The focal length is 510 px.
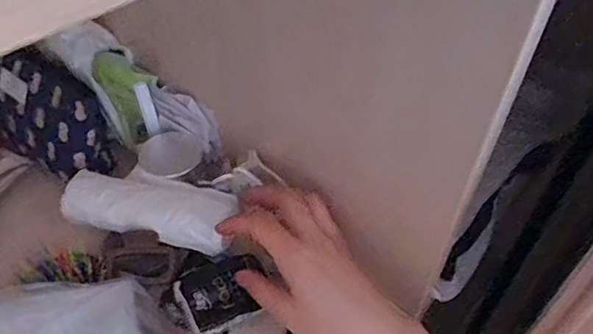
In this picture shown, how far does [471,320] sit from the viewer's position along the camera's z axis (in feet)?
2.304

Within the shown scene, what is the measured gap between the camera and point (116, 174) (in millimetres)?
442

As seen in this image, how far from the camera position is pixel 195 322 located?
35.7 centimetres

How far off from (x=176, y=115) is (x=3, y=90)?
0.161m

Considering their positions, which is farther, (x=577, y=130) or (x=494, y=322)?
(x=494, y=322)

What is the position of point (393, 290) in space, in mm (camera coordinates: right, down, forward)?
(75, 95, 396)

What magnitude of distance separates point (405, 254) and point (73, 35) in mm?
344

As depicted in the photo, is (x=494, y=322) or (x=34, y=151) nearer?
(x=34, y=151)

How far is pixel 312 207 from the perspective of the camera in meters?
0.366

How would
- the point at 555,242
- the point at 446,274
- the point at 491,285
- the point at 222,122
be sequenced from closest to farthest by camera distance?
the point at 446,274 → the point at 222,122 → the point at 555,242 → the point at 491,285

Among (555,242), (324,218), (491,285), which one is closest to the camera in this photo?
(324,218)

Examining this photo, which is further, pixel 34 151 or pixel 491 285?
pixel 491 285

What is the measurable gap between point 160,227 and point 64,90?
14.3 centimetres

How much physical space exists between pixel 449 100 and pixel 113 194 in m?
0.264

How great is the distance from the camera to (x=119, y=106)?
485mm

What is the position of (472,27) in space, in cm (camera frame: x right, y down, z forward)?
(9.1, -7.2, 26.3)

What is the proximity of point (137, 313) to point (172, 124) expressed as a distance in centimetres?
17.8

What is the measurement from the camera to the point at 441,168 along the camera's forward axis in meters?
0.334

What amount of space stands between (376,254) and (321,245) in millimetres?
71

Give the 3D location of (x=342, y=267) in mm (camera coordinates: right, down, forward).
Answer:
(31, 67, 340)

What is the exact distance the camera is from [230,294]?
1.242 feet

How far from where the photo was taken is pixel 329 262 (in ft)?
1.104

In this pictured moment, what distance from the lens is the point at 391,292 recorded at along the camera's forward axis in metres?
0.397
